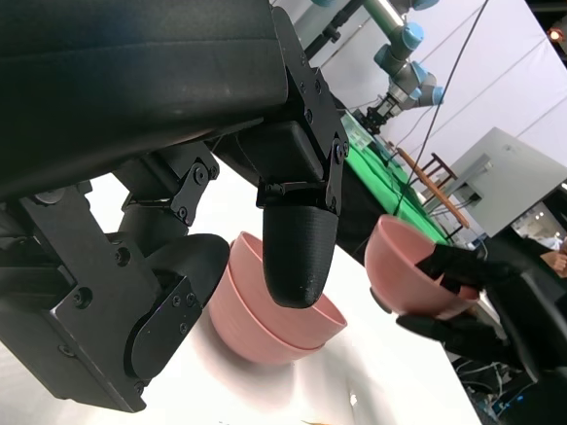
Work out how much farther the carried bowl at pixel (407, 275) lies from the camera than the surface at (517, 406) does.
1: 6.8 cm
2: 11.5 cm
1
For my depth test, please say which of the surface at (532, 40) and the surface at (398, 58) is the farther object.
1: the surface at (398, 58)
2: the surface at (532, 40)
2
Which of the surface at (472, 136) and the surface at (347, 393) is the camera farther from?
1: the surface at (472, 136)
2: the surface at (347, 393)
1
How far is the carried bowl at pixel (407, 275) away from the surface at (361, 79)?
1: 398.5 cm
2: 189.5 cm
2
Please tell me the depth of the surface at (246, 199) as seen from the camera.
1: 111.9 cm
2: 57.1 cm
2
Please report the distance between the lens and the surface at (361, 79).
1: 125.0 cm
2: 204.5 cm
2
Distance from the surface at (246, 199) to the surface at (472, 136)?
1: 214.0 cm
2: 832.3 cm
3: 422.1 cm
1
